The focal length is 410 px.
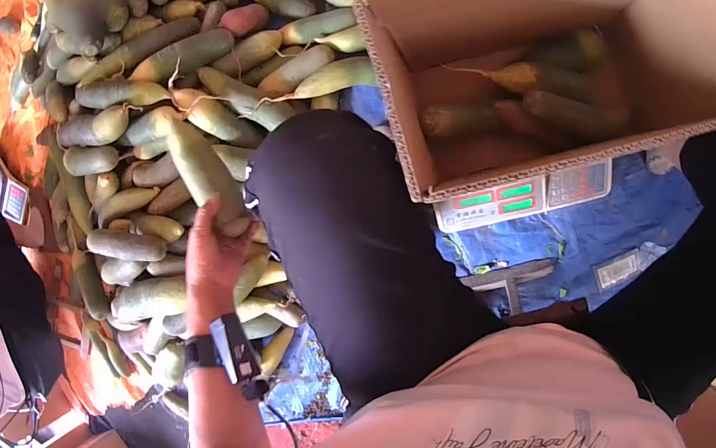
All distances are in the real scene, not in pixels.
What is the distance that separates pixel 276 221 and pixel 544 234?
1.821 ft

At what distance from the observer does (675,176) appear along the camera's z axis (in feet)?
2.020

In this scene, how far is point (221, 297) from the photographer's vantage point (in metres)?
0.442

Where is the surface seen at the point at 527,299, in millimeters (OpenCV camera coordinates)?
(318, 147, 710)

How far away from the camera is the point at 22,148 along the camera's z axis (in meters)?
0.991

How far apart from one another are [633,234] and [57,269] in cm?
151.8

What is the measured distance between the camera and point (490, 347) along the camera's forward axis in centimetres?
36.2

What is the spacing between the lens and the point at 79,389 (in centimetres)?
109.7

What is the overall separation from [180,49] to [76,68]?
0.246 meters

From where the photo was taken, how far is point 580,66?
48.0 cm

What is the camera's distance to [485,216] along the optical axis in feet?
2.245

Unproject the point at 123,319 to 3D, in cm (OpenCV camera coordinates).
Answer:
(-48.3, 20.5, 71.9)

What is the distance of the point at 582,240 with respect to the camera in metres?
0.682

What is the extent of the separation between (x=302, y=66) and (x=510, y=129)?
38.3cm

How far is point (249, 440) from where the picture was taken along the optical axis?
0.371 m

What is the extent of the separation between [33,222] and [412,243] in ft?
3.966

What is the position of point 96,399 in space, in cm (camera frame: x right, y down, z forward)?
(-89.9, 62.2, 108.5)
